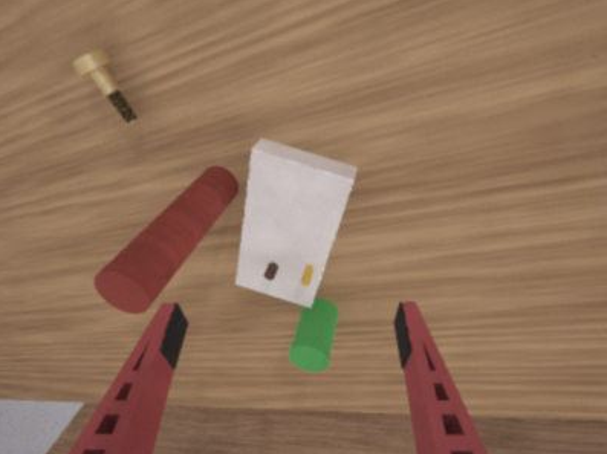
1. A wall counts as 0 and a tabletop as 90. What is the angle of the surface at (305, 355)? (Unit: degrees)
Around 90°
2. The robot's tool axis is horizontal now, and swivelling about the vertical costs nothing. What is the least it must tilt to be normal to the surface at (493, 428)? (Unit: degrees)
Around 0°
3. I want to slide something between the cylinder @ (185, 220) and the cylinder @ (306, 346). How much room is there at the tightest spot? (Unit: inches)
Around 3.3 inches
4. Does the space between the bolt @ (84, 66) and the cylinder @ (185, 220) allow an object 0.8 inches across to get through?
Yep
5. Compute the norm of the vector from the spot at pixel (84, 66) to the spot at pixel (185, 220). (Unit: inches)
Around 3.3 inches
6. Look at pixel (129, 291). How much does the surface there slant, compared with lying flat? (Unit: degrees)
Around 0°
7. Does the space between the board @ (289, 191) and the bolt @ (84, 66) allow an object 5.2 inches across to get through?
Nope
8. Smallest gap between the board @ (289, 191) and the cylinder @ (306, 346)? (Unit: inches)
Around 0.2 inches
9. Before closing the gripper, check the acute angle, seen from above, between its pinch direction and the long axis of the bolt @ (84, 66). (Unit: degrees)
Around 66°
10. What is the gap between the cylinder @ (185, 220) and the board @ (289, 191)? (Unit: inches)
Around 0.4 inches
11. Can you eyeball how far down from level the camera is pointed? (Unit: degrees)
Around 53°
